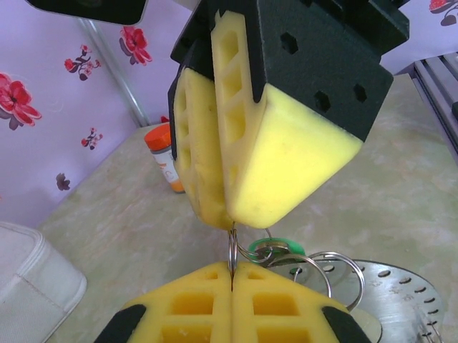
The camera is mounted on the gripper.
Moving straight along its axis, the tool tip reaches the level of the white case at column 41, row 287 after 13.9 cm.
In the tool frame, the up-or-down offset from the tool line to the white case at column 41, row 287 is 19.8 cm down.
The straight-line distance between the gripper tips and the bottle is 35.5 cm.
